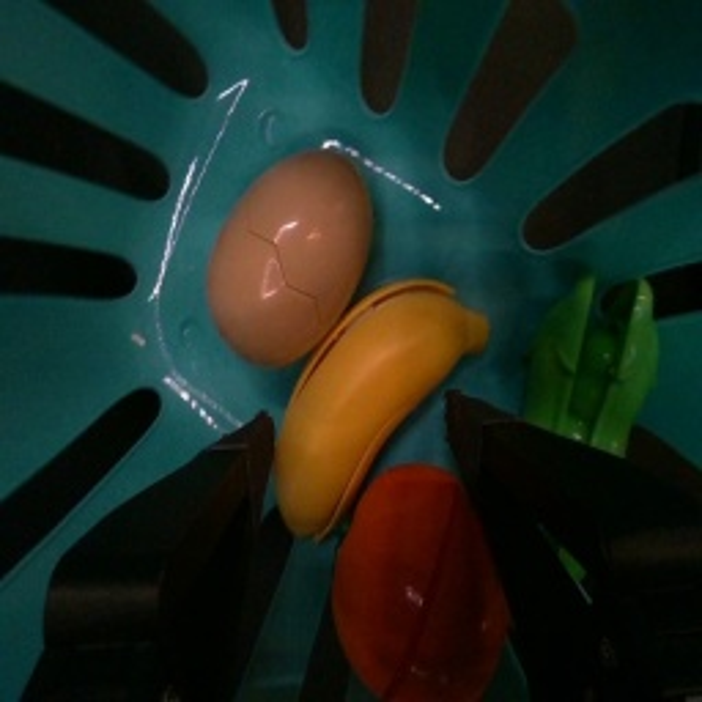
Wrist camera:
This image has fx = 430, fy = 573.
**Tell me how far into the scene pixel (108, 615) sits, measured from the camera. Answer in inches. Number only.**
2.7

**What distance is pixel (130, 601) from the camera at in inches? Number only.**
2.7

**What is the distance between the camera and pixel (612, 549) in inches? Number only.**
2.8

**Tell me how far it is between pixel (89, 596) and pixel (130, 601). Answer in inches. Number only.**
0.3

